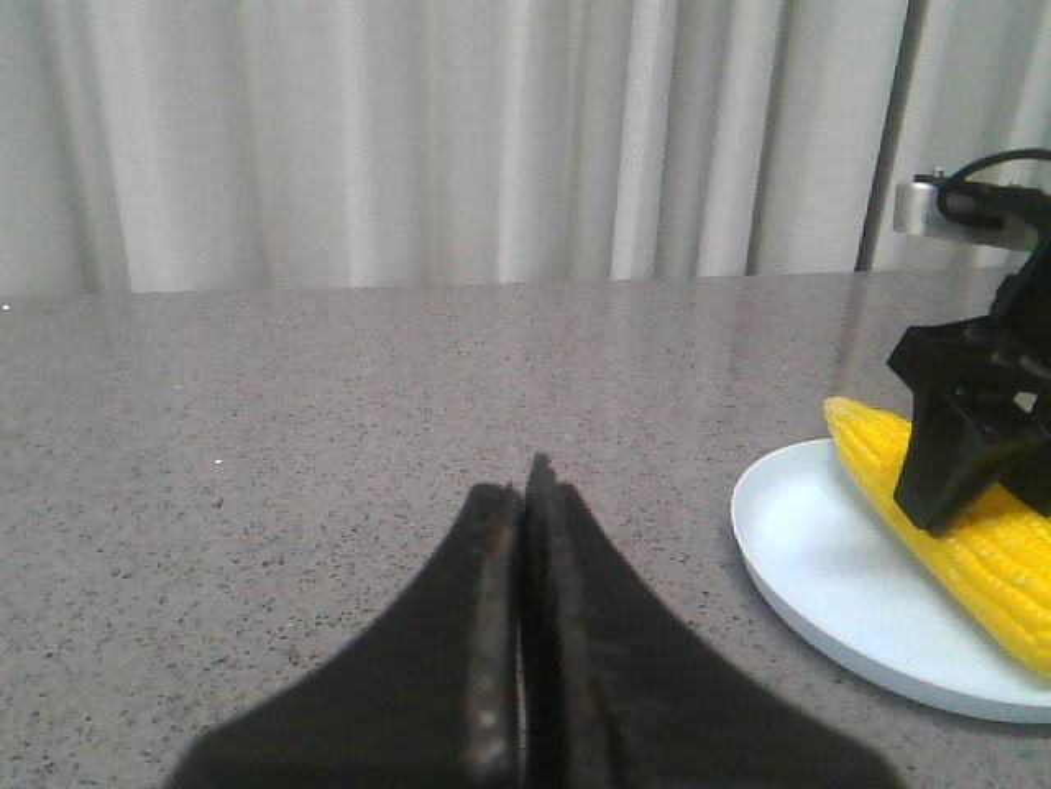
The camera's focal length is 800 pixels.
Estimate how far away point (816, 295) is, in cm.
72.6
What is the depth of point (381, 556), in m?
0.379
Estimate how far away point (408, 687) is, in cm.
6.3
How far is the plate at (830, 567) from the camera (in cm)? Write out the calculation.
Real span ~ 14.7 cm
Edges: (750, 467), (977, 717)
Apparent span = sqrt((977 - 750)**2 + (717 - 467)**2) = 338 px
Depth = focal length * real span / apparent span = 800 * 14.7 / 338 = 34.8 cm
